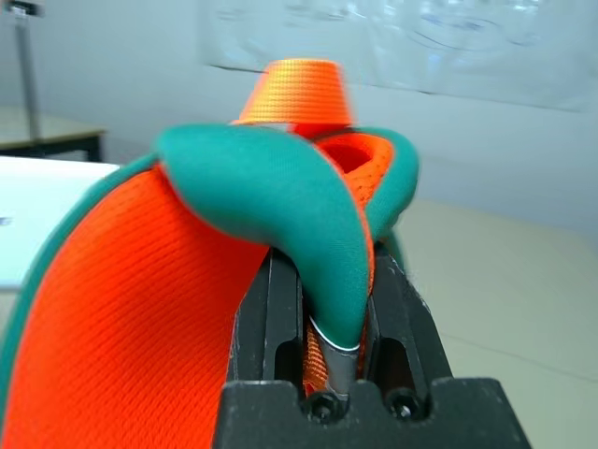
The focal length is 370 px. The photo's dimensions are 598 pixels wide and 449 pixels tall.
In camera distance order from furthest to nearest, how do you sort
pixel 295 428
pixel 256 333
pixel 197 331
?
pixel 197 331
pixel 256 333
pixel 295 428

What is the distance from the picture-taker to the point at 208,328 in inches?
5.19

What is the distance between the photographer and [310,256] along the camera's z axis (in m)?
0.10

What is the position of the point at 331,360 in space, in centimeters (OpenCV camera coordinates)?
(1.0, 3.5, 9.5)

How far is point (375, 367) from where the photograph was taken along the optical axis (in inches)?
3.28

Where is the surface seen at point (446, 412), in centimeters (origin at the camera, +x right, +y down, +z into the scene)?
(2.6, 3.1, 6.0)

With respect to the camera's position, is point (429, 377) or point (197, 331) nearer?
point (429, 377)

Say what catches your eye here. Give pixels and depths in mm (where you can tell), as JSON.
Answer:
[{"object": "pale wall", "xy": [467, 151]}, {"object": "teal padded shoulder strap", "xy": [281, 187], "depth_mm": 96}]

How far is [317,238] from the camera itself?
0.309 ft

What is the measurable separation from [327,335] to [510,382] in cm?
44.9

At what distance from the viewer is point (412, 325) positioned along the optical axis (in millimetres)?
82

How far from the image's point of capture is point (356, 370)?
0.09 m

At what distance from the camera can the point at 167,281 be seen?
0.405ft

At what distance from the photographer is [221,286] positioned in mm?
131

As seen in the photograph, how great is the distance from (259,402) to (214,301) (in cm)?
7.3

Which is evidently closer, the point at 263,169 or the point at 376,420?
the point at 376,420

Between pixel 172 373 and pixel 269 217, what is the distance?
72 mm
